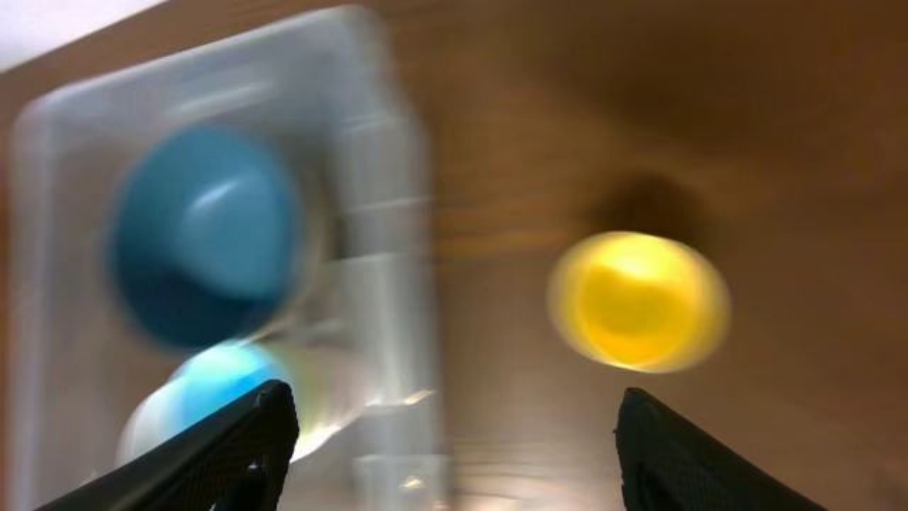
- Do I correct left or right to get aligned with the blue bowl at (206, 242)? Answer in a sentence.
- Compared with the jaws, the blue bowl at (206, 242) is off to the left.
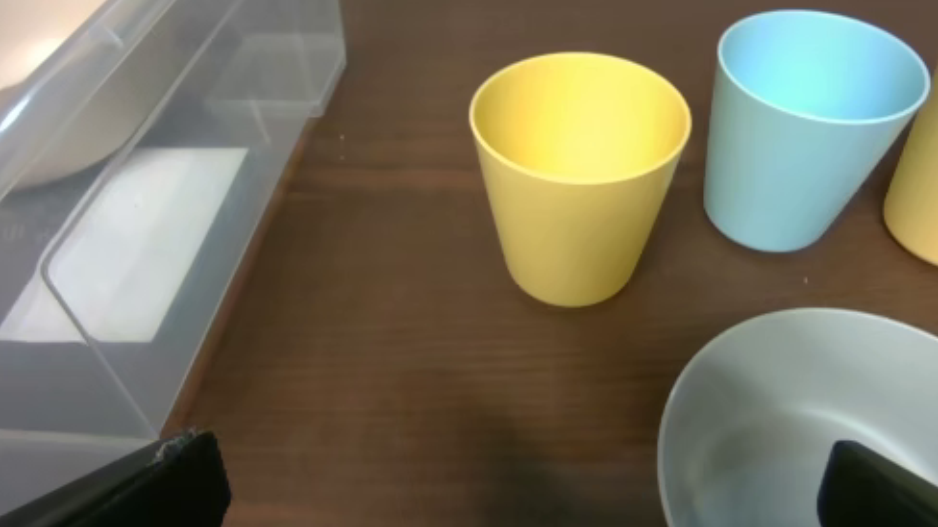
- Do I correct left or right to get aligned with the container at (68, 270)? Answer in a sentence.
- Compared with the jaws, the container at (68, 270) is off to the left.
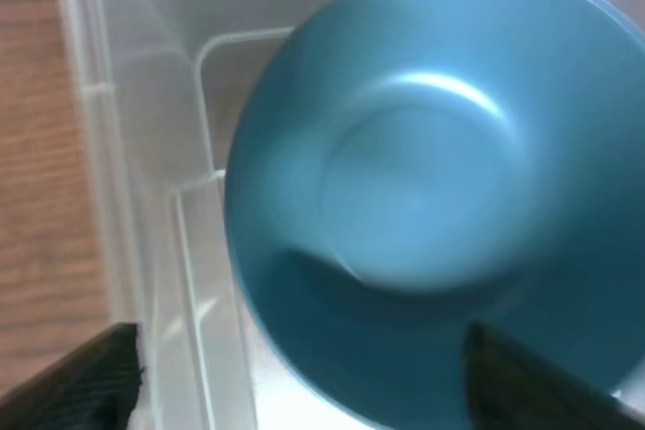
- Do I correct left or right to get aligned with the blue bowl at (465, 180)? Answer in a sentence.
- Compared with the jaws, the blue bowl at (465, 180) is off to the right.
